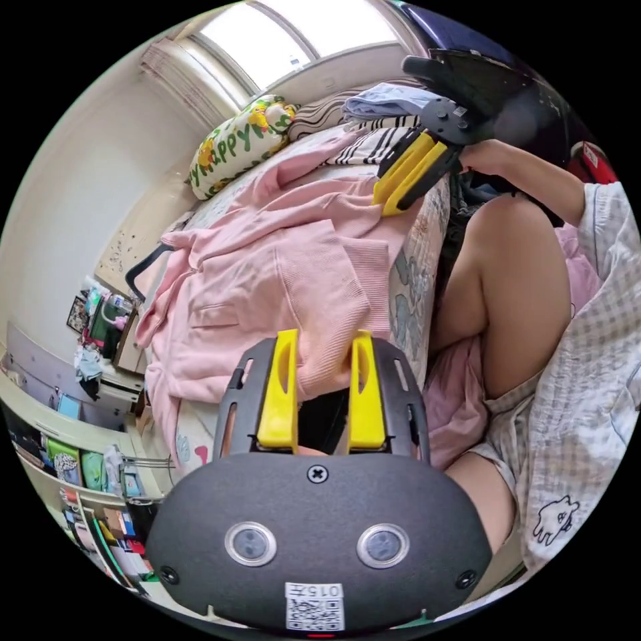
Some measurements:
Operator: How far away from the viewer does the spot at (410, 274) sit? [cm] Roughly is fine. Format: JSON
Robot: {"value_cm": 26}
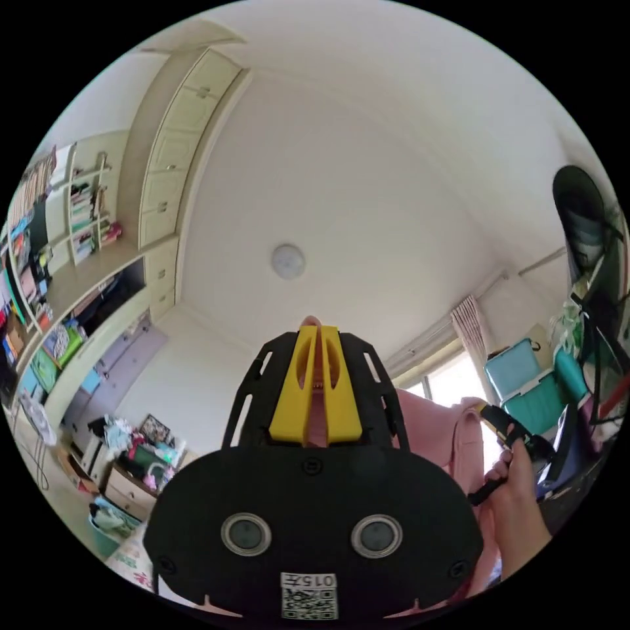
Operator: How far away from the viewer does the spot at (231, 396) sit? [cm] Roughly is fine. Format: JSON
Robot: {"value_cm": 246}
